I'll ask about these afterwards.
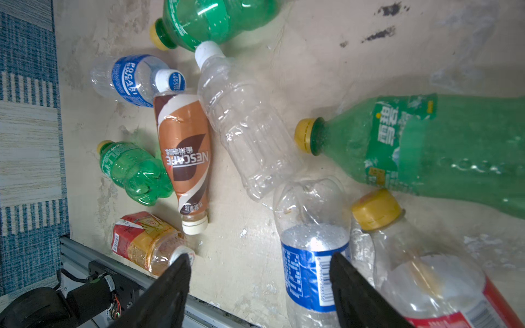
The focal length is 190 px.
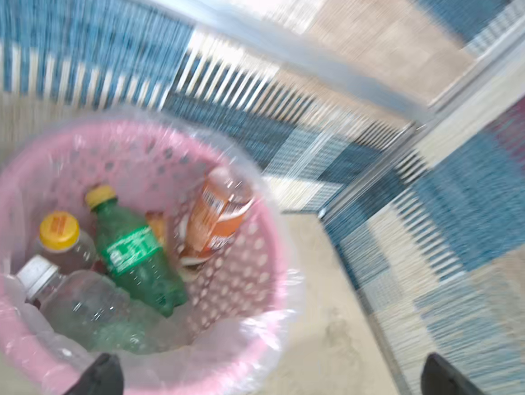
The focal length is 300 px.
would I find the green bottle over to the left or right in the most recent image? Left
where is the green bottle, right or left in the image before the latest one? Right
